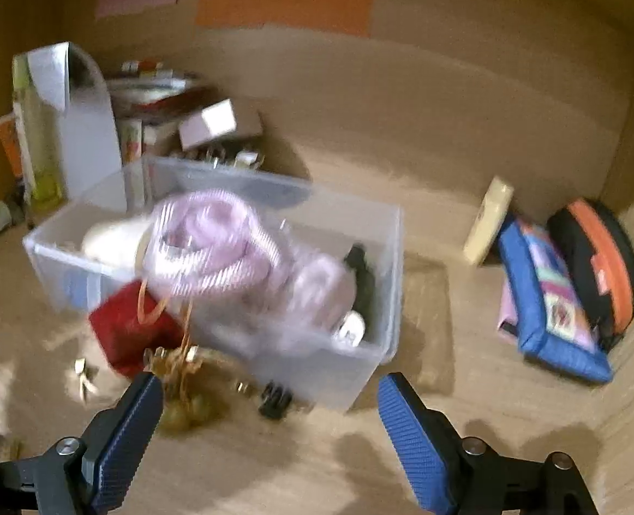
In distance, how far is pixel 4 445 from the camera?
0.12 meters

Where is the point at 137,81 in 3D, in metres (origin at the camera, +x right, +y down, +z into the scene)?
(-0.196, -0.211, 0.313)

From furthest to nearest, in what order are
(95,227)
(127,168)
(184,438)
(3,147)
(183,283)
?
(3,147) → (127,168) → (95,227) → (184,438) → (183,283)

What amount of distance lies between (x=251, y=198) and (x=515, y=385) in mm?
287

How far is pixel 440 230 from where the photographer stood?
40.5 centimetres

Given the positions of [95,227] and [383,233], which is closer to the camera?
[95,227]

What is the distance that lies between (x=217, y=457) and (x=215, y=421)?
0.079 feet

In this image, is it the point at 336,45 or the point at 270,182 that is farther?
the point at 336,45

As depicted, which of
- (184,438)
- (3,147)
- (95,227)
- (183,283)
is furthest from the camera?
(3,147)

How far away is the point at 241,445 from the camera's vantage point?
0.17 m

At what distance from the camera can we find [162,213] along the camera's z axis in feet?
0.63

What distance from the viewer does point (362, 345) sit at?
15.9 centimetres

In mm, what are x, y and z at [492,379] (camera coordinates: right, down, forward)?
(149, 94, 240)

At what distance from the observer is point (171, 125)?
32.9cm

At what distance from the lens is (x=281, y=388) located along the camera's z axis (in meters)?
0.20

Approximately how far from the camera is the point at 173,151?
0.35 meters

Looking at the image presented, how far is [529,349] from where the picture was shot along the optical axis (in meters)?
0.22

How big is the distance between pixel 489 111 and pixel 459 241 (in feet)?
0.54

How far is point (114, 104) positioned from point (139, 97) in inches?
1.24

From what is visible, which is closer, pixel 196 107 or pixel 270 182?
pixel 270 182

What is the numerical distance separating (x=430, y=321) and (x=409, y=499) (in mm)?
156

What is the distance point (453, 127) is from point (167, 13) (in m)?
0.37

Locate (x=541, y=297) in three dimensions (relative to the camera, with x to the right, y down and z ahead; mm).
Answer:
(191, 27, 238)
